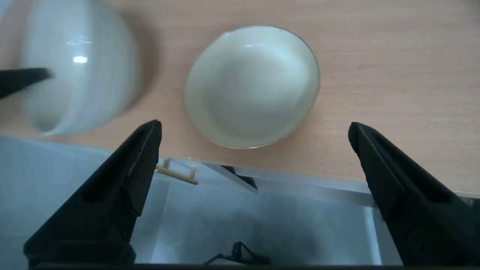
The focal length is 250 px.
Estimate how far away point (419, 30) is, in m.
0.260
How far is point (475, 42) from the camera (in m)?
0.238
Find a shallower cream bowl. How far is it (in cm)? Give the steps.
Location: (252, 85)
Edges: (207, 137), (296, 36)
Apparent size = √((296 - 207)² + (137 - 36)²) = 135 px
Physical size ≈ 15.4 cm
Distance = focal length · physical size / apparent size = 250 · 15.4 / 135 = 28.5 cm
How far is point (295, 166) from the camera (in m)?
0.238
